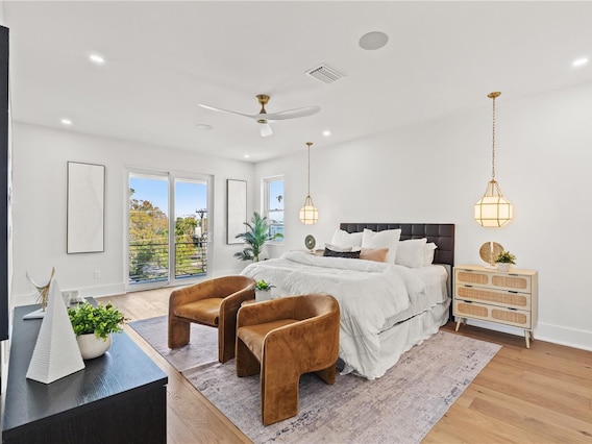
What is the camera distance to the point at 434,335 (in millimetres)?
3536

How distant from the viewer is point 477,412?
2138 millimetres

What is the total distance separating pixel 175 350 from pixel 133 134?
3602mm

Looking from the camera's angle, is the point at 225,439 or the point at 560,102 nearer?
the point at 225,439

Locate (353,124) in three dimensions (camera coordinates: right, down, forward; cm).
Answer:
(83, -139, 459)

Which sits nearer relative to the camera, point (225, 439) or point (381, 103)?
point (225, 439)

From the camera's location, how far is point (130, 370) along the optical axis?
4.63ft

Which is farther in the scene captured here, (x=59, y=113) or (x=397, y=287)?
(x=59, y=113)

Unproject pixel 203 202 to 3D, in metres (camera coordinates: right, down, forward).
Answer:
(-1.86, -0.39, 6.68)

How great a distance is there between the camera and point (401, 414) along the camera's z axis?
2.13m

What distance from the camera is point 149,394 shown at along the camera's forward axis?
4.33 ft

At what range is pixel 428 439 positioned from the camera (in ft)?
6.20

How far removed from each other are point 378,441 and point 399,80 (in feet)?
9.88

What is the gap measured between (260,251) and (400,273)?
4.18 metres

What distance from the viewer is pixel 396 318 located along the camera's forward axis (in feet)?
9.76

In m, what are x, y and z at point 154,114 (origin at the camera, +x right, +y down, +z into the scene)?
(-1.79, -1.38, 4.22)

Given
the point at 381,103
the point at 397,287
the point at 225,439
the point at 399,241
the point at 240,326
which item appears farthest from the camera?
the point at 399,241

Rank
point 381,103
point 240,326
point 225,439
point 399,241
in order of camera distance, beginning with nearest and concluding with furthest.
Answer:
point 225,439, point 240,326, point 381,103, point 399,241

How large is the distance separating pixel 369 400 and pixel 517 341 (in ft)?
7.01

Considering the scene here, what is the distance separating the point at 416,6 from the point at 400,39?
0.36 metres

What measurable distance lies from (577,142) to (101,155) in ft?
21.0

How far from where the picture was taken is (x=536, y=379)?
2.54 m

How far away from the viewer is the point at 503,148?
3696 millimetres
